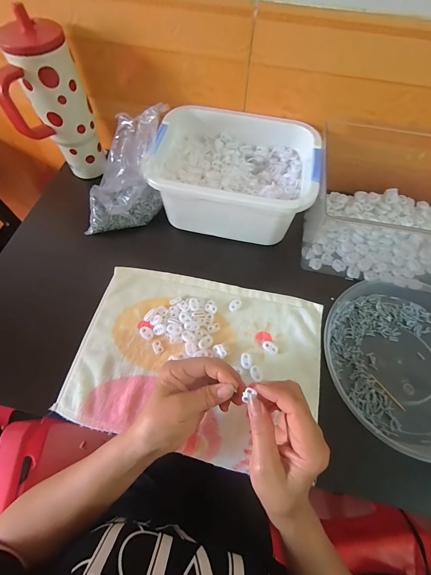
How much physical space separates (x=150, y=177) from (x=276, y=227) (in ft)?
0.66

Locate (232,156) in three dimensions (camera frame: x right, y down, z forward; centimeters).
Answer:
(2.9, -22.3, 45.9)

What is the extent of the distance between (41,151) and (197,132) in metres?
0.46

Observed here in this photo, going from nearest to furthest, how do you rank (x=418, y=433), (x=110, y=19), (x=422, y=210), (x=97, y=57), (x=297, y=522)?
1. (x=297, y=522)
2. (x=418, y=433)
3. (x=110, y=19)
4. (x=97, y=57)
5. (x=422, y=210)

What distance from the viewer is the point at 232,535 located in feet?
1.38

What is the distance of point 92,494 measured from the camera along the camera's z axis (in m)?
0.28

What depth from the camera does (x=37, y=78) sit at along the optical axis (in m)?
0.38

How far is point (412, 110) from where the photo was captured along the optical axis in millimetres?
404

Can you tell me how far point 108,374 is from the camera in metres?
0.37

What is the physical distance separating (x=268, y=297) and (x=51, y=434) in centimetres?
71.0

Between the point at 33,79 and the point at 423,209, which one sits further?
the point at 423,209

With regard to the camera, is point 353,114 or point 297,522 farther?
point 353,114

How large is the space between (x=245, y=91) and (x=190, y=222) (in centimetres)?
22.2

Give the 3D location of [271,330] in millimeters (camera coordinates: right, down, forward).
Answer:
(84, 64, 400)

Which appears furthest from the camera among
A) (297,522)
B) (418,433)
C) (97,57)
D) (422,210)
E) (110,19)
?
(422,210)

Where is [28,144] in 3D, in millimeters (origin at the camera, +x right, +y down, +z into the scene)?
(-453, -345, 650)

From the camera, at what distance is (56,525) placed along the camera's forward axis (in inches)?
10.68

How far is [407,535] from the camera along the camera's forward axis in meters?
0.53

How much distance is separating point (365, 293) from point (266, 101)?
347 mm

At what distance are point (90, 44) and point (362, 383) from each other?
2.116 ft

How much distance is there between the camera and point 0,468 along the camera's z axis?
1.783 ft

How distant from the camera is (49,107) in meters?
0.41

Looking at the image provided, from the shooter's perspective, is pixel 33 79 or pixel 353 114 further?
pixel 353 114
